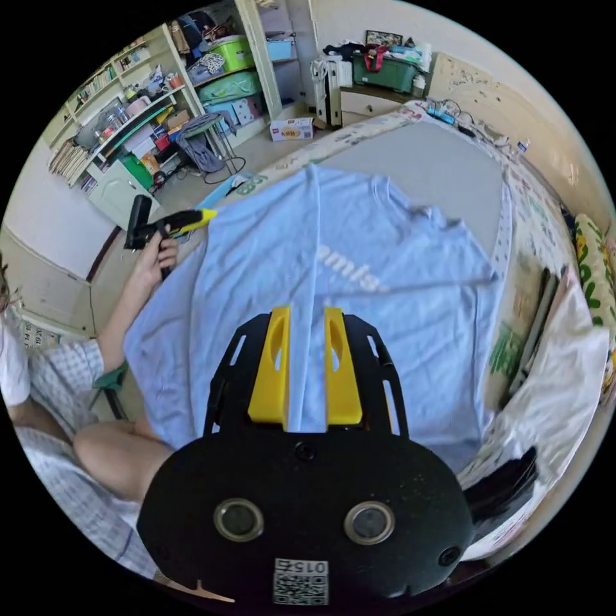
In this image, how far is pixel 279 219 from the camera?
414 millimetres

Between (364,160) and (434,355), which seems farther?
(364,160)

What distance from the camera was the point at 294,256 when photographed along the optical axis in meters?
0.379

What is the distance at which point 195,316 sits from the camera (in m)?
0.363

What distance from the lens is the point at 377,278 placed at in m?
0.342

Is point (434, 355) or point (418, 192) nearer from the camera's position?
point (434, 355)

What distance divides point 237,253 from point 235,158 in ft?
7.357

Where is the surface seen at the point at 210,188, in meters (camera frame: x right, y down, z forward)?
(-1.078, -1.346, 1.504)

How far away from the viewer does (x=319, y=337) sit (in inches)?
12.66

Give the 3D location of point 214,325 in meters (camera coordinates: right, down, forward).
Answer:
(-0.202, 0.025, 0.353)

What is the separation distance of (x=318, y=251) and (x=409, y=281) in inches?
7.86

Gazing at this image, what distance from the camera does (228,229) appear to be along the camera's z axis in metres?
0.425

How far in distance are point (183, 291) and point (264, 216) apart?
0.924 ft

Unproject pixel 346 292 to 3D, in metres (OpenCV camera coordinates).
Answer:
(0.069, -0.039, 0.341)

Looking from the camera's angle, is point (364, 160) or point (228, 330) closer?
point (228, 330)

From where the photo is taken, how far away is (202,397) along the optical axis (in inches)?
12.20

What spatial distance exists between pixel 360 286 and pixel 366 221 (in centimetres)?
17.6

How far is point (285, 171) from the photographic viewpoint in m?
0.510

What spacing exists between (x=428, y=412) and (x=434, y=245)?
1.167ft

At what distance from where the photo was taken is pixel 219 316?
358mm

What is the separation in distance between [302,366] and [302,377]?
0.020m
